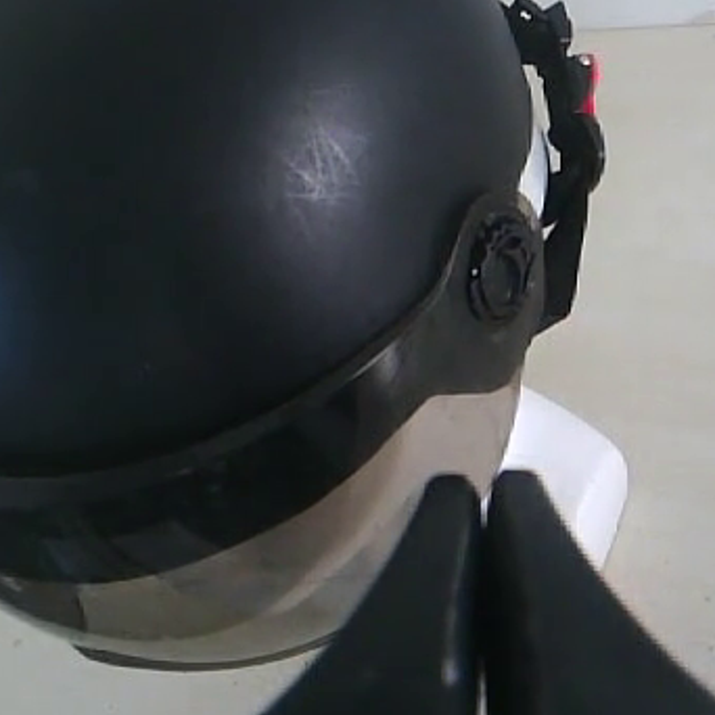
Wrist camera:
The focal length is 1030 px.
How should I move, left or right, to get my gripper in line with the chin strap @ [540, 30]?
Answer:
right
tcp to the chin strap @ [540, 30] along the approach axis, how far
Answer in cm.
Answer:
30.9
